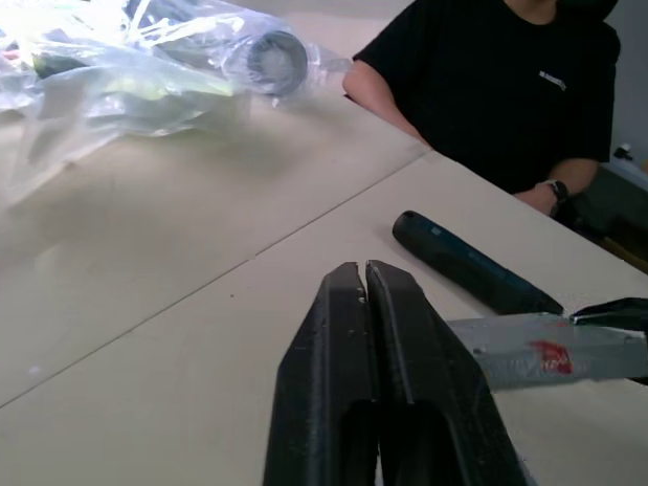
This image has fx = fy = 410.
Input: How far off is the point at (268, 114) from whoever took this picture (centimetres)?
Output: 46 cm
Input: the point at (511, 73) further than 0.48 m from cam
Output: yes
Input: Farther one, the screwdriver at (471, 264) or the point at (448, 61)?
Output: the point at (448, 61)
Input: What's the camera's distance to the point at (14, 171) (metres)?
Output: 0.27 m
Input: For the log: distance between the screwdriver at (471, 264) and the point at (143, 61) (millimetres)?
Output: 314 mm
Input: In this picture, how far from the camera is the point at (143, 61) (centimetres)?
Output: 32 cm
